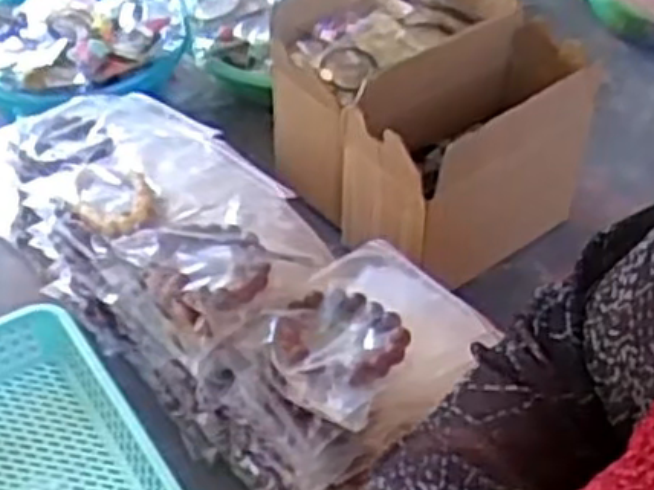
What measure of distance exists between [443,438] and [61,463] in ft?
1.45

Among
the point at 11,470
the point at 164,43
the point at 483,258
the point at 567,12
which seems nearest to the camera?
the point at 11,470

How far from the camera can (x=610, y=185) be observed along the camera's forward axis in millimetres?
981

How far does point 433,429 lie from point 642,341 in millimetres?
103

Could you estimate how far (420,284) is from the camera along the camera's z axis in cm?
72.7

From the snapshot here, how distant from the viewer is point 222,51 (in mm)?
1012

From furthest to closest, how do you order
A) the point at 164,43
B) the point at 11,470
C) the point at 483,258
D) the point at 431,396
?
the point at 164,43, the point at 483,258, the point at 11,470, the point at 431,396

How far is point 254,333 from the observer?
2.169ft

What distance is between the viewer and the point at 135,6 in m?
1.03

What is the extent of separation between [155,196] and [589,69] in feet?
1.20

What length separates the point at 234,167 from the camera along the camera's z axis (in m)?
0.82

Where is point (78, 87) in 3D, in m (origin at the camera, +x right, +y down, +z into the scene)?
(-0.233, -0.149, 0.940)

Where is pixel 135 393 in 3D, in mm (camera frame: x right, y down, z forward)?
(-150, 117, 787)

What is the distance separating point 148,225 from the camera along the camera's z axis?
0.72m

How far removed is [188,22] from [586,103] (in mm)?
433

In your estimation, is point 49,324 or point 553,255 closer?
point 49,324

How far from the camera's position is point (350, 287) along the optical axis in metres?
0.71

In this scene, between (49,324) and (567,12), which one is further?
(567,12)

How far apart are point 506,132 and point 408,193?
91 mm

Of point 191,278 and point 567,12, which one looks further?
point 567,12

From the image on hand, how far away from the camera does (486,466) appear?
1.260 ft

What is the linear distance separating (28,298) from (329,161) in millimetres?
288

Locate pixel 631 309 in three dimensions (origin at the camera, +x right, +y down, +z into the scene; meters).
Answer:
(0.111, 0.023, 0.353)
